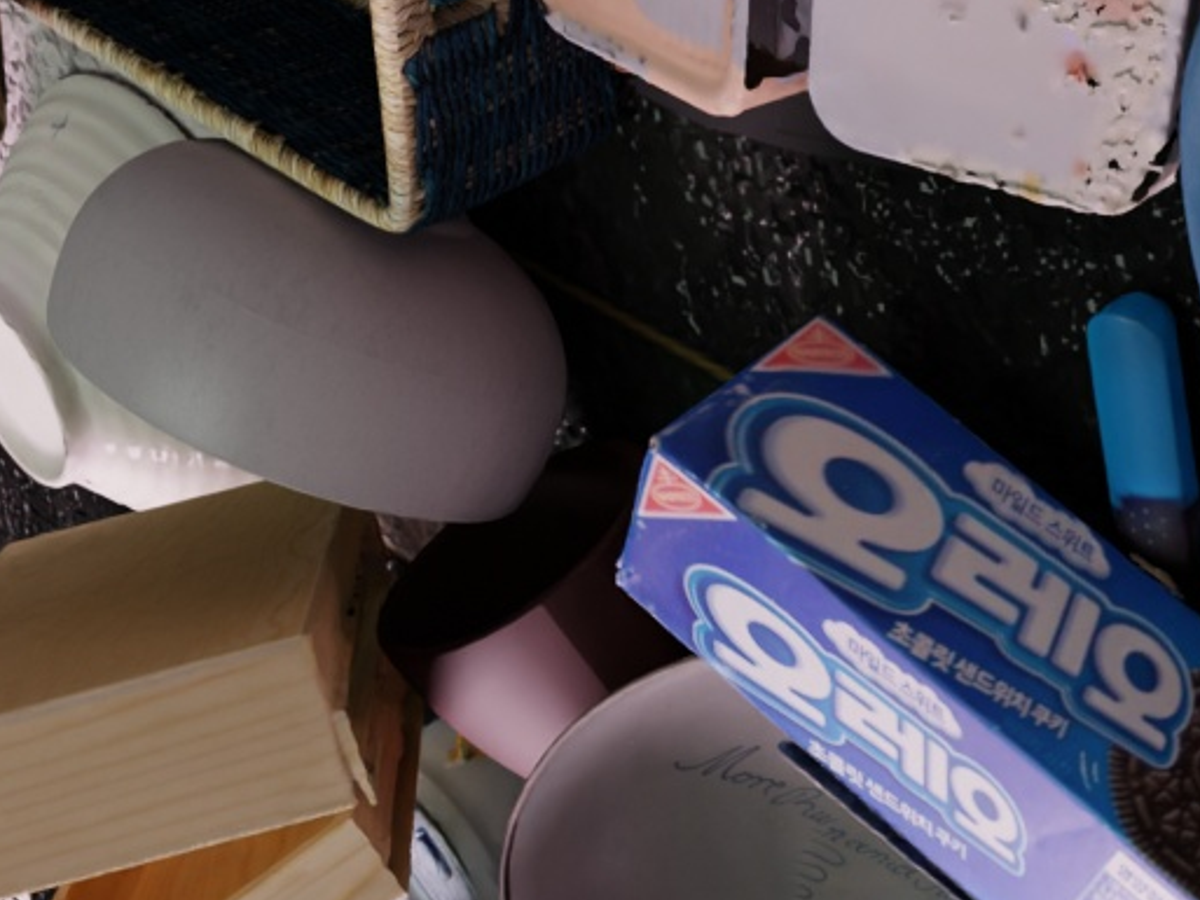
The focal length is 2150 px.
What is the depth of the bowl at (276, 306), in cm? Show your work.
Opposite edges: (60, 250), (562, 417)
Real size ≈ 13.7 cm
Apparent size = √((562 − 60)² + (417 − 250)²) = 529 px
Distance from the camera = focal length × real size / apparent size = 2150 × 13.7 / 529 = 55.7 cm
